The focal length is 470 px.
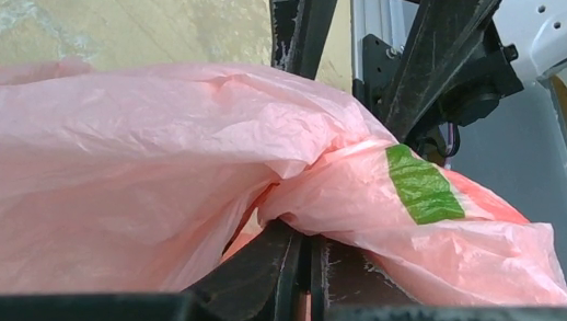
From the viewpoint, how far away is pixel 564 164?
0.78 metres

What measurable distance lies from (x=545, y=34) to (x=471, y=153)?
24.8 cm

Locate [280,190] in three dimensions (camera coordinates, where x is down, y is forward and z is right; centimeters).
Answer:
(0.7, 11.2, 0.0)

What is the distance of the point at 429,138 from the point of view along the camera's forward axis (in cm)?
48.4

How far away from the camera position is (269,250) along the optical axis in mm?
98

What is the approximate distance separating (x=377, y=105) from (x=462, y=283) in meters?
0.41

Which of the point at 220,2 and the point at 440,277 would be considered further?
the point at 220,2

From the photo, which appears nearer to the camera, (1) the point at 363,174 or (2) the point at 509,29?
(1) the point at 363,174

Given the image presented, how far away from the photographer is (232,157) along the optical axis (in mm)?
108

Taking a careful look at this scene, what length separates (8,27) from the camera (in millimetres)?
286

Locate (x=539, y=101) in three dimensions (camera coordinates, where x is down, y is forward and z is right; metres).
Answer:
(-0.109, 0.823, 0.478)

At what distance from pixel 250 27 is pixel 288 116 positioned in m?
0.33

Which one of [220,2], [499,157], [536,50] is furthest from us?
[499,157]

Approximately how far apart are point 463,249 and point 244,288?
43 mm

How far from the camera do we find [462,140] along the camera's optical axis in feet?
1.88

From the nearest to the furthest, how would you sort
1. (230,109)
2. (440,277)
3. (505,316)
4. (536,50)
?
(505,316), (440,277), (230,109), (536,50)

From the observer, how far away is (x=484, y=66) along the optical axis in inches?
14.51

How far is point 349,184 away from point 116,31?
28.0cm

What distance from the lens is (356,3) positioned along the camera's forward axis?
0.55 m

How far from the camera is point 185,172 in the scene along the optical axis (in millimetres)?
115

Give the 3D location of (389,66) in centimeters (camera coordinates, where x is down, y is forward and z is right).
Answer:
(-10.8, 52.4, 12.2)

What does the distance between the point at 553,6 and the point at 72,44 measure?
353 mm

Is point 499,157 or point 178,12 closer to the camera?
point 178,12
